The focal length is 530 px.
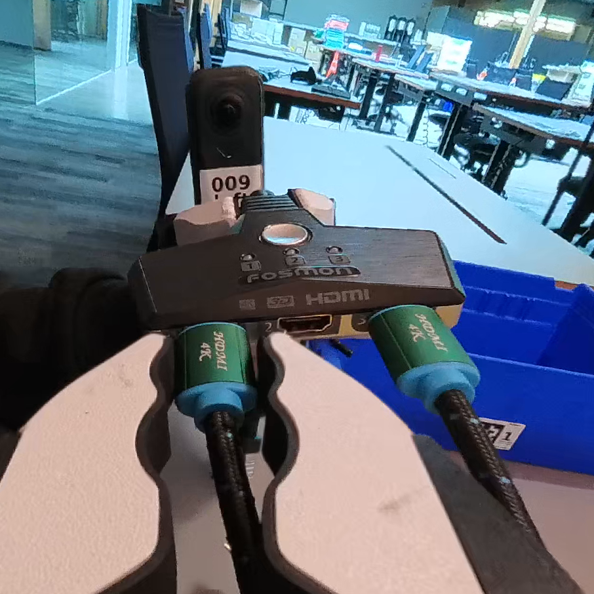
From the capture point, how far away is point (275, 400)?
10.1cm

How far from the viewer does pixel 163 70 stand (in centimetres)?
129.3

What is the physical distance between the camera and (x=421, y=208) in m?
1.16

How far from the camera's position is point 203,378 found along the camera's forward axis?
121 mm
